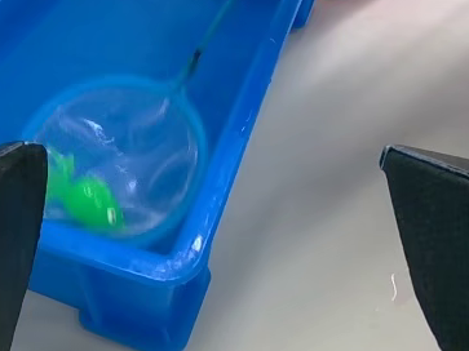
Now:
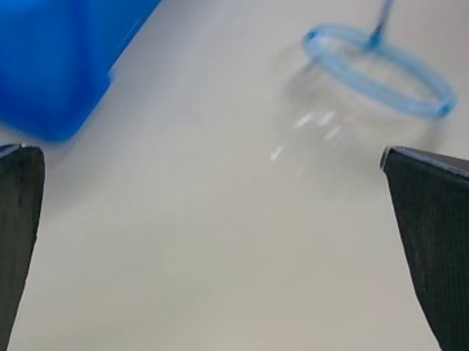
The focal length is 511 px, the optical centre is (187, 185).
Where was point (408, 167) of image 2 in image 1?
on the gripper
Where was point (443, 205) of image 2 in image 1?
on the gripper
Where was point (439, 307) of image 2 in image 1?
on the gripper
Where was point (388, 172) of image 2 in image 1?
on the gripper
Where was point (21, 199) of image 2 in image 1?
on the gripper
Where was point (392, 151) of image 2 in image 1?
on the gripper
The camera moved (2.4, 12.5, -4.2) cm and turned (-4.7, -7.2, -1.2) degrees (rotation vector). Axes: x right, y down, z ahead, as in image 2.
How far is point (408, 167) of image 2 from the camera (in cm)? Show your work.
In image 1: it moves with the camera, so can't triangulate
Estimated depth: about 8.4 cm
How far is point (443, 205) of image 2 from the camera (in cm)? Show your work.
In image 1: it moves with the camera, so can't triangulate
Estimated depth: about 7.9 cm
